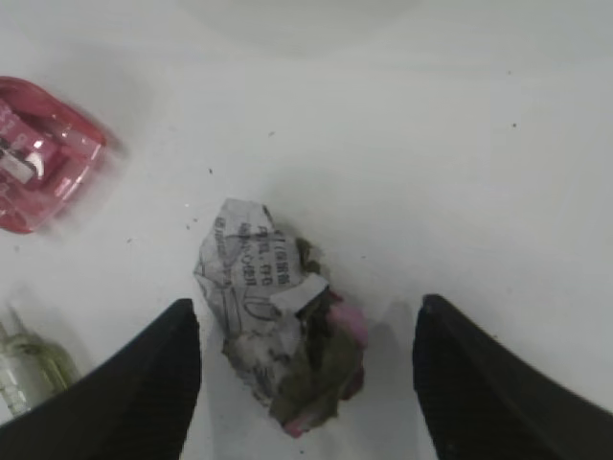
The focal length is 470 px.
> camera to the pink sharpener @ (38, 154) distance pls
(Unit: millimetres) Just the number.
128
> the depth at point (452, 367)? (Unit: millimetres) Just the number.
93
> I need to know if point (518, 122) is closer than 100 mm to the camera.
Nope
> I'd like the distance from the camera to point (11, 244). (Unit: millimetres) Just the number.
139
